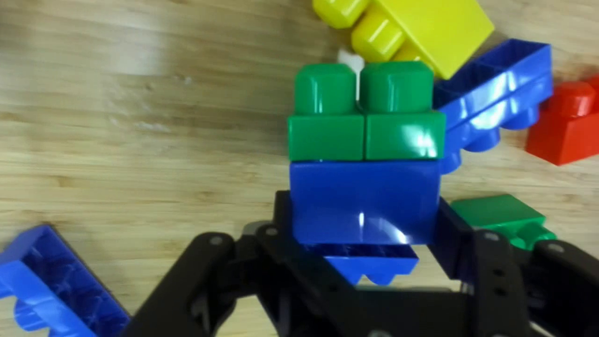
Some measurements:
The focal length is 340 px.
Would someone be mistaken to describe the blue block seen at x=365, y=201 as bigger than the bright green block seen at x=325, y=136?
Answer:
no
A curtain is raised over the photo from its bottom edge. Which of the blue block seen at x=365, y=201 or the bright green block seen at x=325, y=136 gets covered first?
Answer:
the blue block
